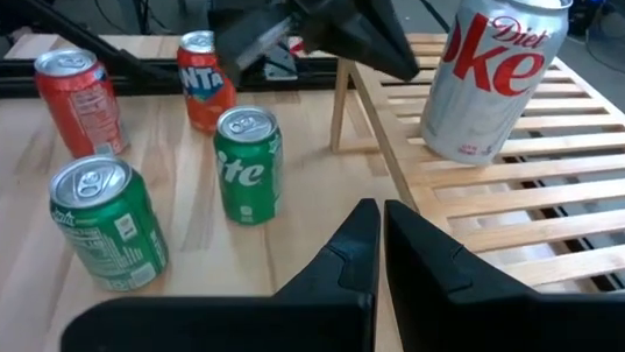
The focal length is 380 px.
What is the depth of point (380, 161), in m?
0.520
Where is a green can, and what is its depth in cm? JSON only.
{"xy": [103, 215], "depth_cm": 27.5}
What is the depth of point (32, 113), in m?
0.502
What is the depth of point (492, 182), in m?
0.274
